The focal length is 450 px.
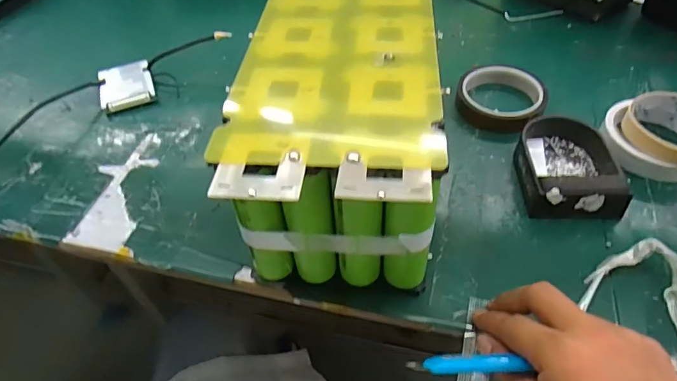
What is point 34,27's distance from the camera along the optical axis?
0.664 metres

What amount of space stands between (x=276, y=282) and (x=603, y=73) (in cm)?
43.6

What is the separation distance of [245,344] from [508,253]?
2.512 feet

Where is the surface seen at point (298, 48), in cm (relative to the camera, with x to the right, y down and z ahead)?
(-3.0, -10.6, 32.9)

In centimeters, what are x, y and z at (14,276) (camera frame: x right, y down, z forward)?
(-65.8, 17.5, 92.1)

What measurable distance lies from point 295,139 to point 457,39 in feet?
1.273

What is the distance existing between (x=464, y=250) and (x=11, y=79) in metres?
0.595

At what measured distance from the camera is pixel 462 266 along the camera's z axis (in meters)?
0.364

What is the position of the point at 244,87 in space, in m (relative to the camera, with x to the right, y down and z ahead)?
(-0.064, -0.070, 0.300)

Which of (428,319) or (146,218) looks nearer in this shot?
(428,319)

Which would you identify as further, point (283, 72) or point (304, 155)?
point (283, 72)

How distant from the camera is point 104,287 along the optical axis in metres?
1.091

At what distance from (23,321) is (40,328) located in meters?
0.042

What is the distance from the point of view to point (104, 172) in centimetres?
45.5

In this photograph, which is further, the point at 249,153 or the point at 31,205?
the point at 31,205

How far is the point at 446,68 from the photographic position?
52.3 cm

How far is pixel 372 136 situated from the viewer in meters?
0.263

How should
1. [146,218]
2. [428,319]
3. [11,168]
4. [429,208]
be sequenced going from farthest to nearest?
[11,168] > [146,218] > [428,319] > [429,208]

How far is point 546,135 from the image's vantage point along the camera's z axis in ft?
1.426

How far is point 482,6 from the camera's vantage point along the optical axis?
619mm

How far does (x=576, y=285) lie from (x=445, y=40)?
348 mm

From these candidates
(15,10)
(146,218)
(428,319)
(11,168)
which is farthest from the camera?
(15,10)

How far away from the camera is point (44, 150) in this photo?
1.602 ft
